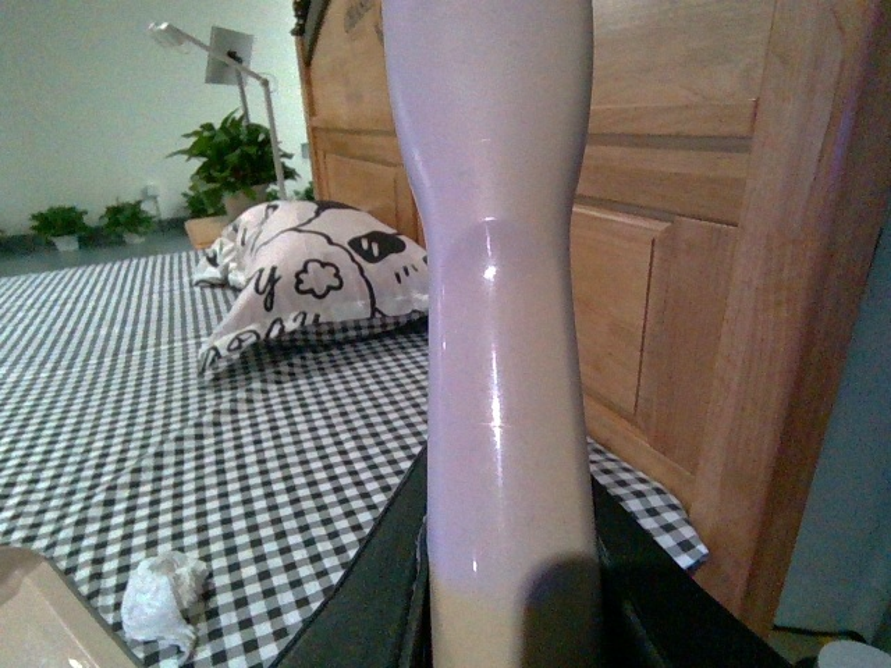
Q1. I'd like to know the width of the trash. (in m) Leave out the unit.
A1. 0.058

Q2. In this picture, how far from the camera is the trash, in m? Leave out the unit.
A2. 0.405

